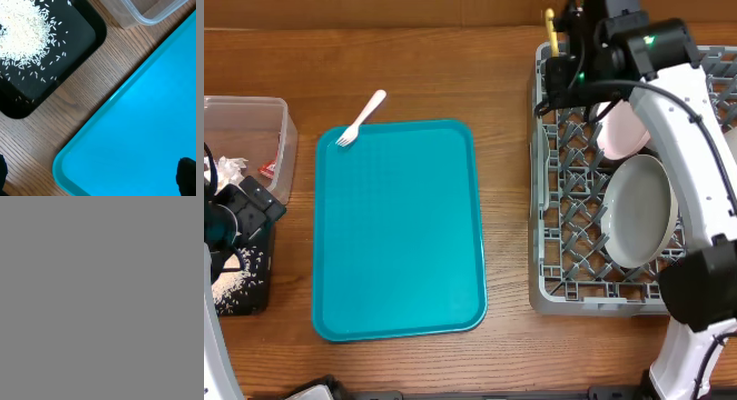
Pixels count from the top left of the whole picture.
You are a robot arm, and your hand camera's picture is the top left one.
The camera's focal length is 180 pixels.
From the camera, how far is the black tray located at column 53, row 50 (millimetres)? Return JSON.
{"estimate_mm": 273}
In the left-right direction, how far is the black tray located at column 53, row 50 from the fingers (millimetres)? Return JSON. Use signs: + is right.
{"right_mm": -59}
